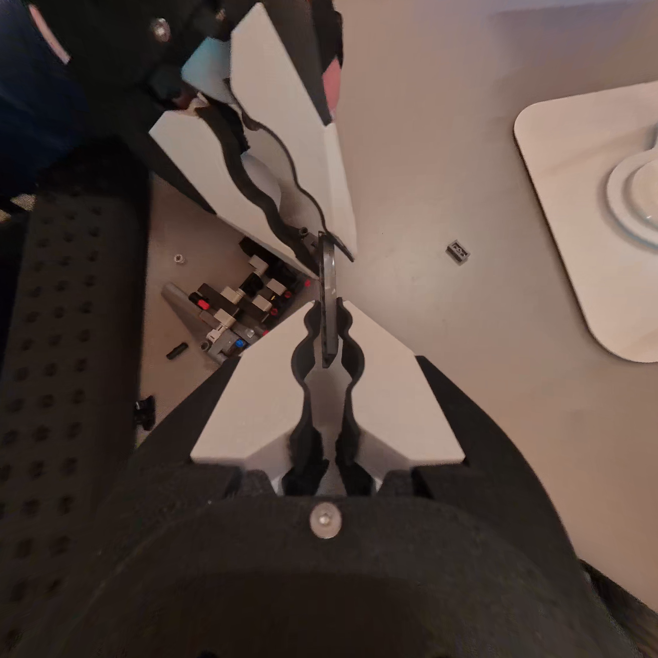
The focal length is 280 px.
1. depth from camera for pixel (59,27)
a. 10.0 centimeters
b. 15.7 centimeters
a. 10.0 centimeters
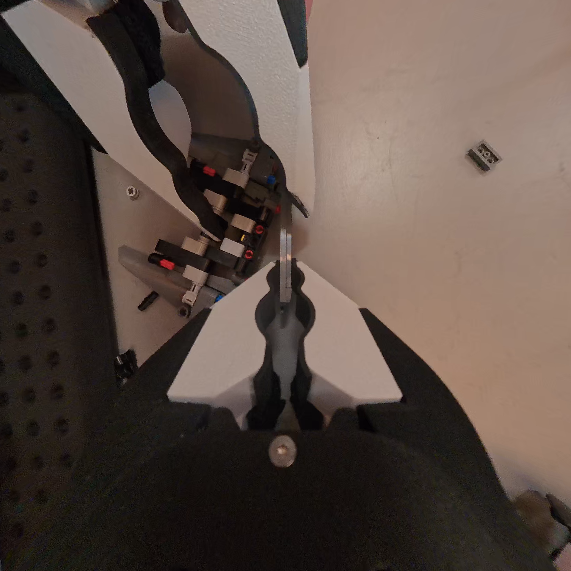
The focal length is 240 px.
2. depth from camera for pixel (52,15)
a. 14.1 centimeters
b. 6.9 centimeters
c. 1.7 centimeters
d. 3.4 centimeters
b. 6.9 centimeters
